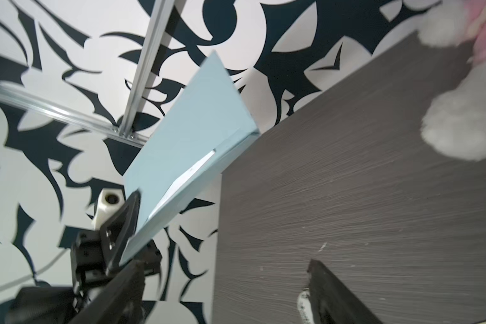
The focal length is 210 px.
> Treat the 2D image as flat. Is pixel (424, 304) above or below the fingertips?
Pixel (424, 304) appears below the fingertips in the 2D image.
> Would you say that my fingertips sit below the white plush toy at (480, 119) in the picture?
Yes.
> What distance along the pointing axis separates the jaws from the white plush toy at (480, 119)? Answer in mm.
118 millimeters.
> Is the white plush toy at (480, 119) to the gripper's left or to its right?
Looks like right.
